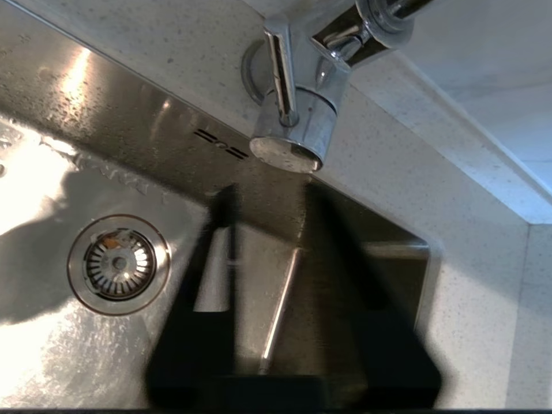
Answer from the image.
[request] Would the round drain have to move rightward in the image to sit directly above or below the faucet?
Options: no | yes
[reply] yes
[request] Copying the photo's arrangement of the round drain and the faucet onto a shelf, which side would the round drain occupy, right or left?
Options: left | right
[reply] left
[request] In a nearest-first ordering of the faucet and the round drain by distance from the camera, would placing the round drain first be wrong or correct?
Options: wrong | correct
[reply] wrong
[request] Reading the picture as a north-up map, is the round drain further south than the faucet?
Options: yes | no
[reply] yes
